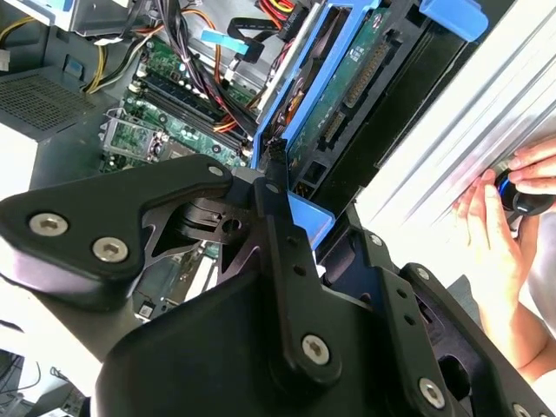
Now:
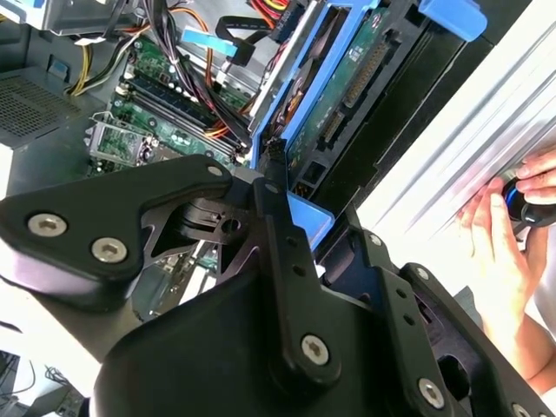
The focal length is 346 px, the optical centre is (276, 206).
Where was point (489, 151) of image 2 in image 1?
[483, 144]
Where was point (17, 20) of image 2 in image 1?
[48, 22]
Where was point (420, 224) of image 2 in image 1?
[418, 215]
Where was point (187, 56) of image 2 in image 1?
[197, 55]
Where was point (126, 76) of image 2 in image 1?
[139, 75]
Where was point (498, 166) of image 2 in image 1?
[491, 158]
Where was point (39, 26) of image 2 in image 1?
[66, 28]
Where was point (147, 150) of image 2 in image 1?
[157, 145]
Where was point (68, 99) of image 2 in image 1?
[83, 96]
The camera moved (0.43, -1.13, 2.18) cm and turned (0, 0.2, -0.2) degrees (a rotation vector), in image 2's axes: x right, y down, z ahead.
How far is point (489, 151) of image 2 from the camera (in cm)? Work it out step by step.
In image 1: (483, 144)
Lens distortion: small
Corrected for the turn = (483, 144) rotated by (0, -0.2, 0.2) degrees = (482, 145)
Parallax in x = 482 − 489 = -7 px, too small to triangulate
Estimated depth ≈ 40.2 cm
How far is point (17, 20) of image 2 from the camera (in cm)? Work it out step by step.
In image 1: (48, 22)
Lens distortion: small
Corrected for the turn = (48, 22) rotated by (0, -0.2, 0.2) degrees = (47, 21)
Parallax in x = 47 − 17 = 30 px
Pixels from centre = 47 − 276 = -229 px
Depth = (focal length × move right − pixels from centre × move ahead) / parallax = (346 × 0.43 − (-229) × 2.18) / 30 = (148.78 − (-499.22)) / 30 = 648 / 30 = 21.6 cm
